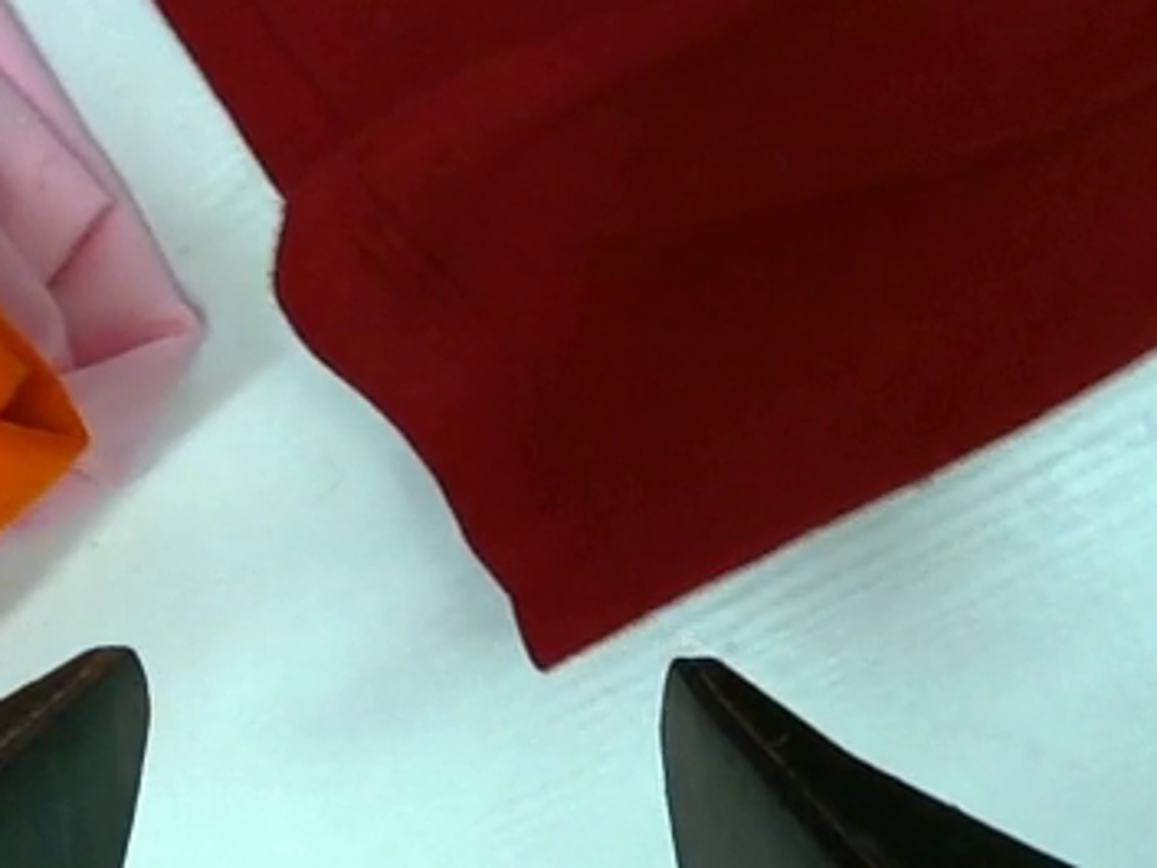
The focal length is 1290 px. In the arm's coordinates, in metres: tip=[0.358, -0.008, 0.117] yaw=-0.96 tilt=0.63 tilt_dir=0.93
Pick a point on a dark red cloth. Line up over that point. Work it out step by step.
Dark red cloth: pixel (748, 106)
Spot straight below the gripper: (535, 484)
Error right in the picture ≈ 0.034 m
Error up in the picture ≈ 0.066 m
Picture right, in the arm's axes = (cos(yaw), sin(yaw)) = (cos(-0.96), sin(-0.96)) = (0.574, -0.819)
Picture up, in the arm's axes = (-sin(yaw), cos(yaw)) = (0.819, 0.574)
Move = error right × picture right + error up × picture up = 0.034 × (0.574, -0.819) + 0.066 × (0.819, 0.574) = (0.074, 0.010) m
Goal = tip + move = (0.358, -0.008) + (0.074, 0.010) = (0.432, 0.002) m
Length of the move = √(0.074² + 0.010²) = 0.075 m
Lined up before moving (within 0.02 m)? 0.075 ≥ 0.02, so no
